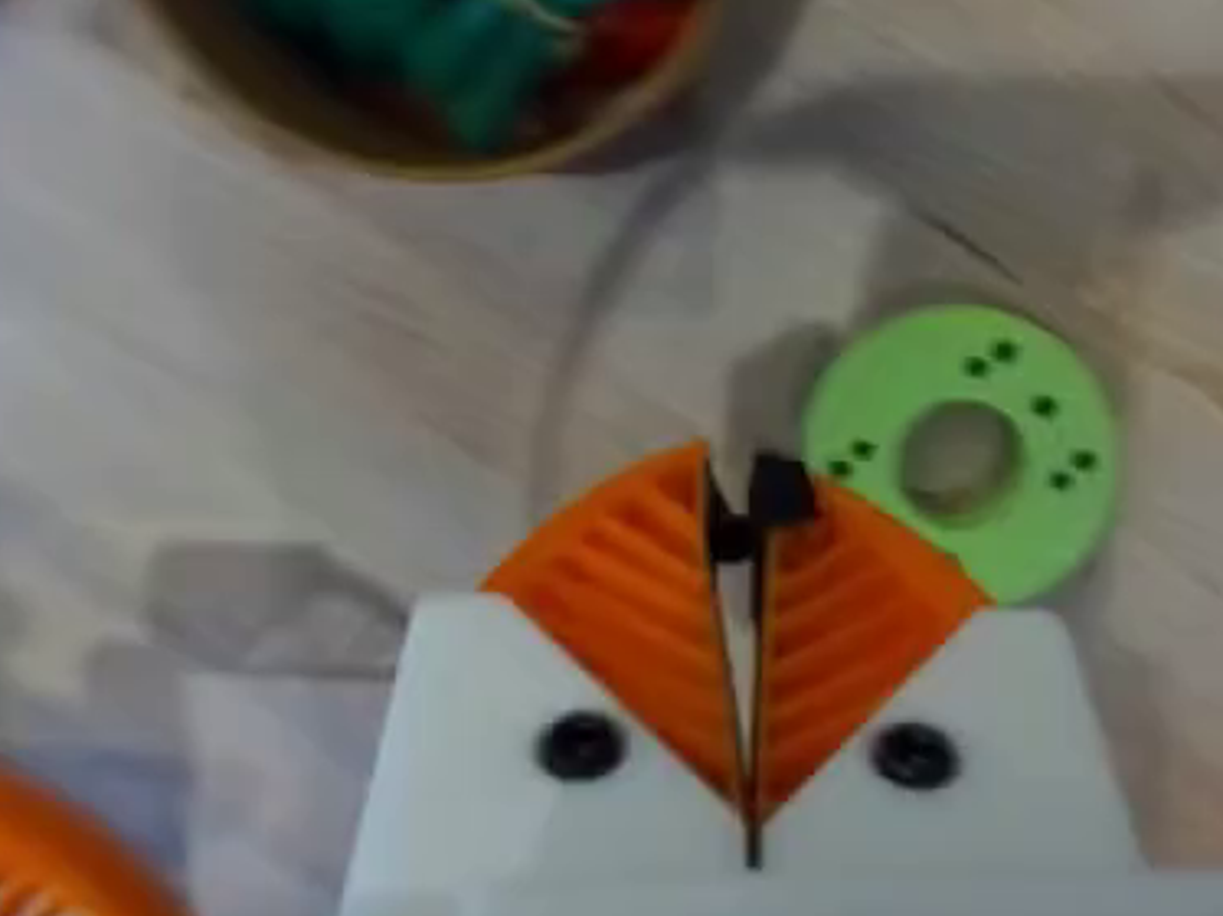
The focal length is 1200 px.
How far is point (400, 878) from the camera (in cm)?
11.7
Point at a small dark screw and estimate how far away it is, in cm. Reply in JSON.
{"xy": [583, 744], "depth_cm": 14.2}
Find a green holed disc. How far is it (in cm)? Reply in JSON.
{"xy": [953, 361], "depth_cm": 33.2}
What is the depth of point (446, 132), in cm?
30.2
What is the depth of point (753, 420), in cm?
35.9
